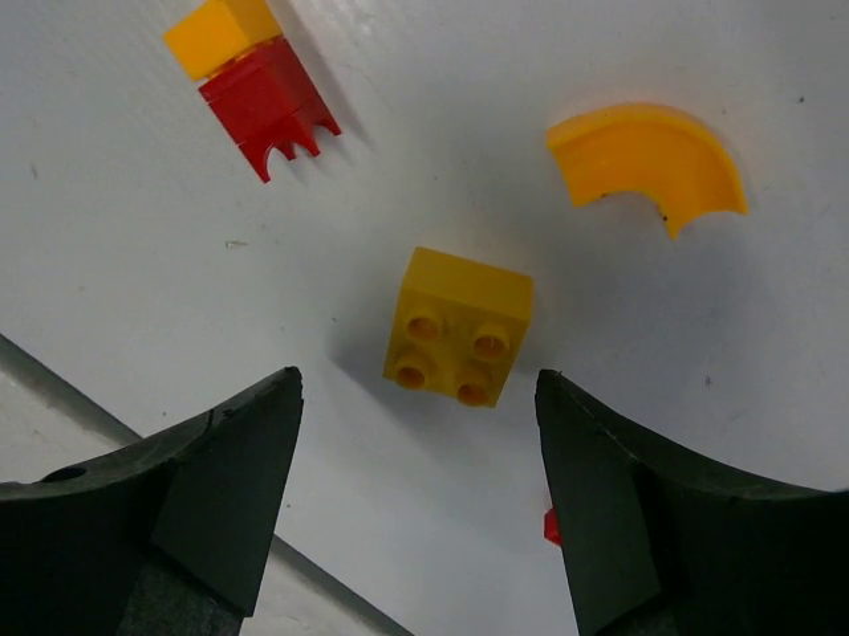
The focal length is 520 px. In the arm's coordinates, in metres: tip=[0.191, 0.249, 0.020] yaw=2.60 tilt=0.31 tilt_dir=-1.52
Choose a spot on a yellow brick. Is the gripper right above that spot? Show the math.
Yellow brick: at (464, 312)
Going straight down, the gripper lands at: (423, 357)
Error right in the image ~ 0.014 m
Error up in the image ~ 0.031 m
Image right, in the arm's axes = (cos(yaw), sin(yaw)) = (cos(2.60), sin(2.60)) = (-0.857, 0.516)
Image up, in the arm's axes = (-sin(yaw), cos(yaw)) = (-0.516, -0.857)
Move = error right * image right + error up * image up = 0.014 * (-0.857, 0.516) + 0.031 * (-0.516, -0.857) = (-0.028, -0.019) m
New position = tip + move = (0.191, 0.249) + (-0.028, -0.019) = (0.163, 0.230) m
Distance to move = sqrt((-0.028)**2 + (-0.019)**2) = 0.034 m
Lined up (within 0.02 m)? 0.034 >= 0.02, so no
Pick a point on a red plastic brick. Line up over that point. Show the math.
Red plastic brick: at (263, 98)
Going straight down, the gripper lands at: (423, 357)
Error right in the image ~ -0.028 m
Error up in the image ~ 0.076 m
Image right, in the arm's axes = (cos(yaw), sin(yaw)) = (cos(2.60), sin(2.60)) = (-0.857, 0.516)
Image up, in the arm's axes = (-sin(yaw), cos(yaw)) = (-0.516, -0.857)
Move = error right * image right + error up * image up = -0.028 * (-0.857, 0.516) + 0.076 * (-0.516, -0.857) = (-0.015, -0.080) m
New position = tip + move = (0.191, 0.249) + (-0.015, -0.080) = (0.176, 0.169) m
Distance to move = sqrt((-0.015)**2 + (-0.080)**2) = 0.081 m
Lined up to begin with (within 0.02 m)? 0.081 >= 0.02, so no
